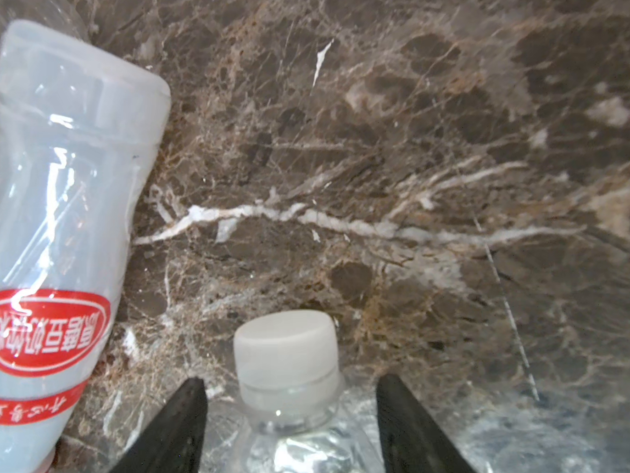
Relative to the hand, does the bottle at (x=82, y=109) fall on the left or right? left
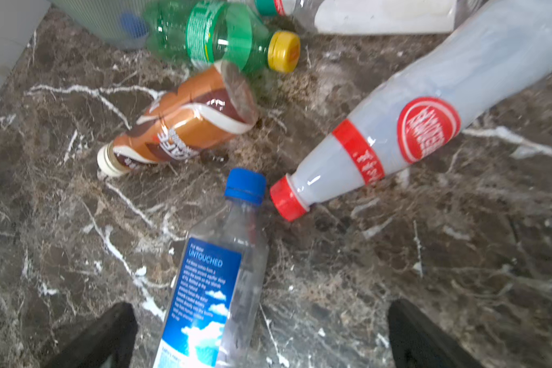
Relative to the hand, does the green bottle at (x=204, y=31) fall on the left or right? left
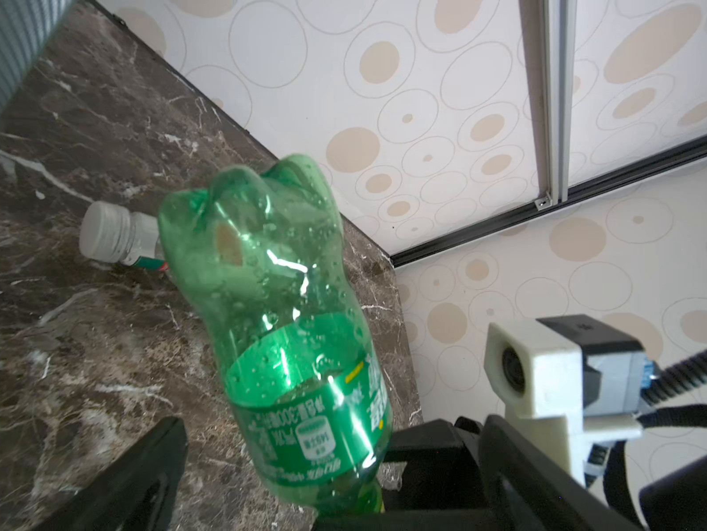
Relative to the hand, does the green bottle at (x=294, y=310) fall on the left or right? left
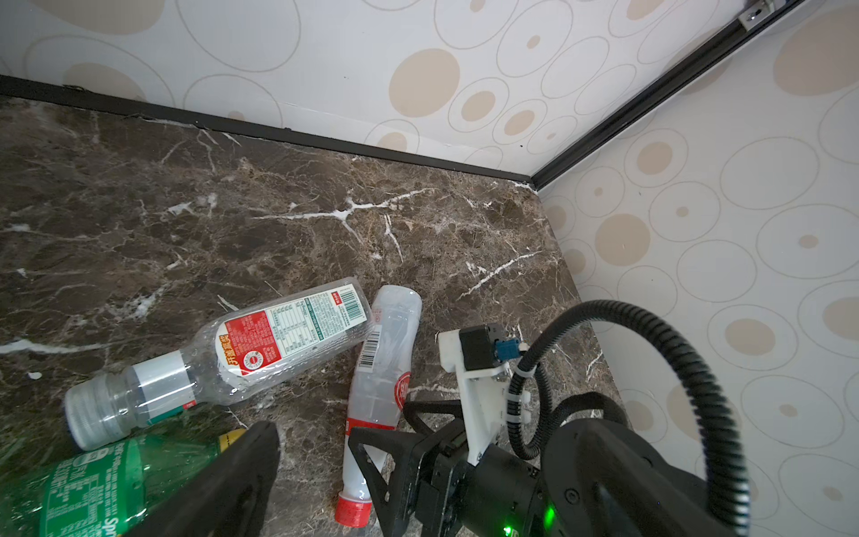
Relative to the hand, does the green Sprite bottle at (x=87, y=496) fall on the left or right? left
